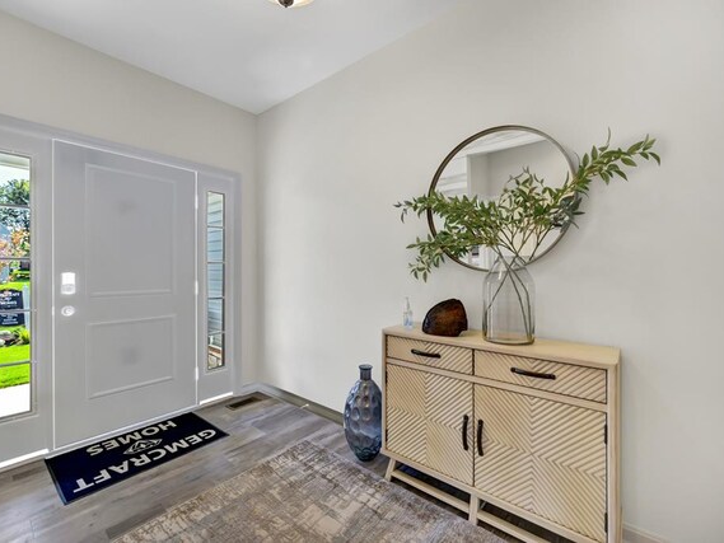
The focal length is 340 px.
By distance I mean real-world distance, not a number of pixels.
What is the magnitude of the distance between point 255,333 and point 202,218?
1.23 m

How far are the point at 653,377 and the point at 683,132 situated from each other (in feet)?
3.37

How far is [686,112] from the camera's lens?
4.59 feet

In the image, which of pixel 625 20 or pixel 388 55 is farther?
pixel 388 55

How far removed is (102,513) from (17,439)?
0.94m

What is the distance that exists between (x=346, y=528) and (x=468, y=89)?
245cm

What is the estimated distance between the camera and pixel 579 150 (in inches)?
64.1

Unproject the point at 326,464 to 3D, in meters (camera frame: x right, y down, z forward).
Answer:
(-0.23, 1.23, 2.12)

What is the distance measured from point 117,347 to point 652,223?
336 centimetres

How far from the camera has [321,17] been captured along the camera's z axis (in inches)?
81.5

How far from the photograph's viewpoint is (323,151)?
2757 mm

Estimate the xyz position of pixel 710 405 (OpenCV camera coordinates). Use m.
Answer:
(1.38, 0.53, 1.36)

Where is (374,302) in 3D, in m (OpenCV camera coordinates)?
(0.09, 0.22, 2.45)

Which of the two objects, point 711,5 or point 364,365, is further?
point 364,365

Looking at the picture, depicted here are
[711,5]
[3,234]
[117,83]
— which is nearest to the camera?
[711,5]

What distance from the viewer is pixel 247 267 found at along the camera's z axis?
331 cm

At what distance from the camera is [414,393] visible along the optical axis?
6.10 feet

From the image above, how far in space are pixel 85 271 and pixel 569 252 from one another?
3053 millimetres

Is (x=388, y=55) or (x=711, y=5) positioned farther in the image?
(x=388, y=55)

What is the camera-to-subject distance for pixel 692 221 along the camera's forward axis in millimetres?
1392

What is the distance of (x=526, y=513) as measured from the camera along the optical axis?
4.87 feet

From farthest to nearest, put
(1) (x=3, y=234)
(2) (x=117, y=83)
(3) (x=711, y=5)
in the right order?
(2) (x=117, y=83)
(1) (x=3, y=234)
(3) (x=711, y=5)

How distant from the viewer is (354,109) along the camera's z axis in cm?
255
